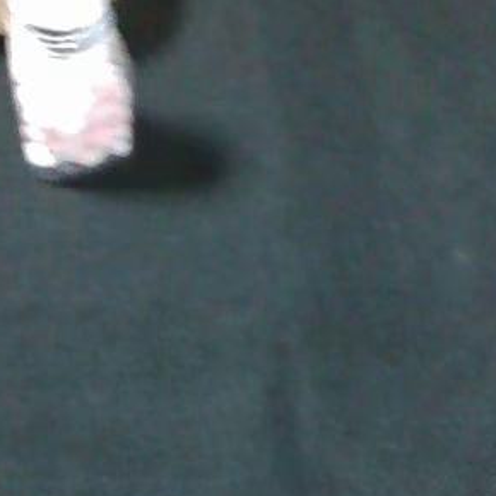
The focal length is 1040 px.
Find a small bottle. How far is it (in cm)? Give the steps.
Position in the image: (69, 64)
Endpoints: (11, 76), (131, 70)
Apparent size = √((131 - 11)² + (76 - 70)²) = 120 px
Real size ≈ 4.3 cm
Depth = focal length × real size / apparent size = 1040 × 4.3 / 120 = 37.3 cm
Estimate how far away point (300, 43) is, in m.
0.449
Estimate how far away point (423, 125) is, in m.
0.440
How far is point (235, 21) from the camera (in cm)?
44.9
